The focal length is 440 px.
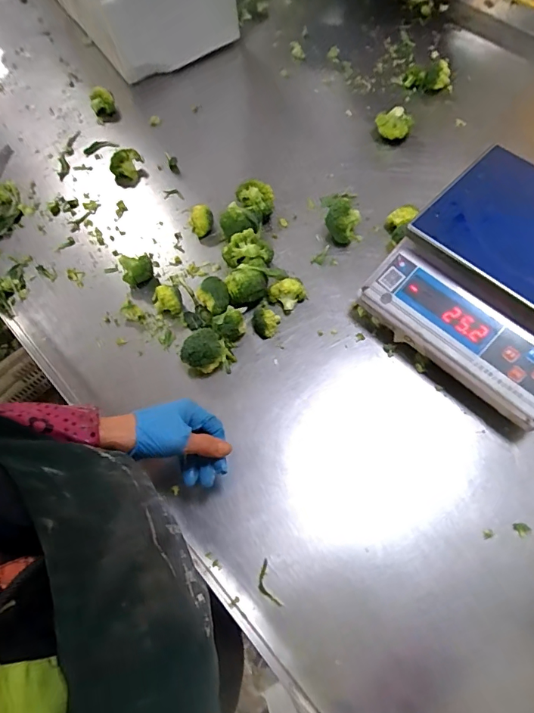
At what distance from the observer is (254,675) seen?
1161 mm

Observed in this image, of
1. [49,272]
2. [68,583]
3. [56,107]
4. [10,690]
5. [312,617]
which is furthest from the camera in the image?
[56,107]

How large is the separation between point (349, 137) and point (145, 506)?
735 millimetres

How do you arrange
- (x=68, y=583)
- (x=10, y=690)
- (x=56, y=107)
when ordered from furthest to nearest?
1. (x=56, y=107)
2. (x=68, y=583)
3. (x=10, y=690)

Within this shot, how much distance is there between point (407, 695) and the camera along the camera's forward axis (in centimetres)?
45.2

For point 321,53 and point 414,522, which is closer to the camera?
point 414,522

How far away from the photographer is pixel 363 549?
20.17 inches

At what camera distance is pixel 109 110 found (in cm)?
78.5

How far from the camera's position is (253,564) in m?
0.514

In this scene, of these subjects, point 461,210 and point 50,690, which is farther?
point 461,210

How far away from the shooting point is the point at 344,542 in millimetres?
518

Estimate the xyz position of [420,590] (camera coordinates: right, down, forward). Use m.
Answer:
(0.172, 0.263, 0.492)

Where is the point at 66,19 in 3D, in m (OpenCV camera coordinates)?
(-0.403, -0.678, 0.883)

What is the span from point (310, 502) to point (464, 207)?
0.428 metres

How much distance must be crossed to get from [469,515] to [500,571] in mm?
64

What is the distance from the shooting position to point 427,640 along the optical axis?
18.58 inches

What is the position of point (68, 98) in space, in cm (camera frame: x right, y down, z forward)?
(-37.5, -48.7, 82.9)

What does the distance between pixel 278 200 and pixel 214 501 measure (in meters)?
0.472

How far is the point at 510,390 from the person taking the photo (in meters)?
0.529

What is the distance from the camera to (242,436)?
56.8 cm

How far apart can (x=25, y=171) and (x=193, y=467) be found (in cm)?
60.7

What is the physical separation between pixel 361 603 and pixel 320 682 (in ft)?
0.288

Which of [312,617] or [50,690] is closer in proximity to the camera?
[50,690]
